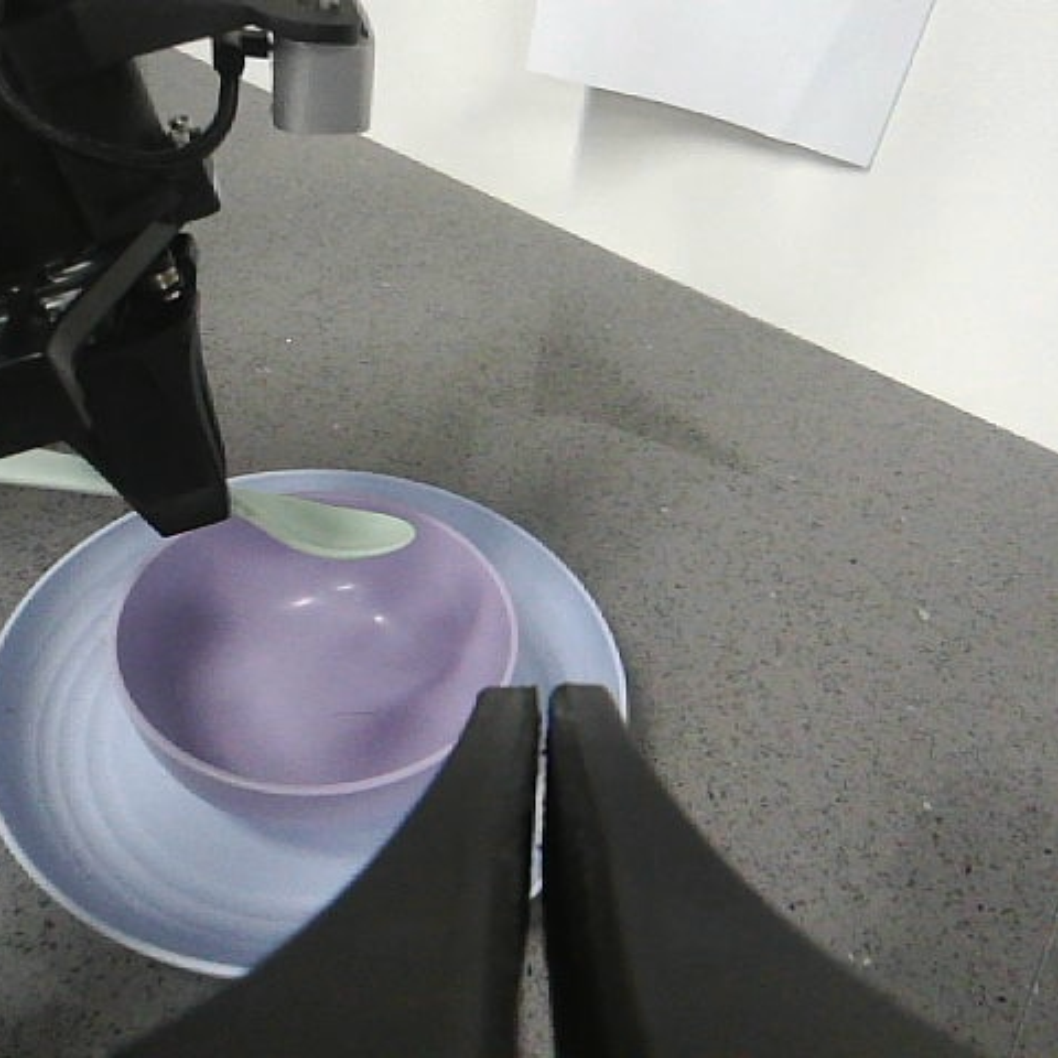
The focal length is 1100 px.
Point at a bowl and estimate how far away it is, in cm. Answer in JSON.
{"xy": [300, 684], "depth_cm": 41.1}
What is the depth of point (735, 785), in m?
0.420
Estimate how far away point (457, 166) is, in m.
0.778
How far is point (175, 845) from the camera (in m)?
0.356
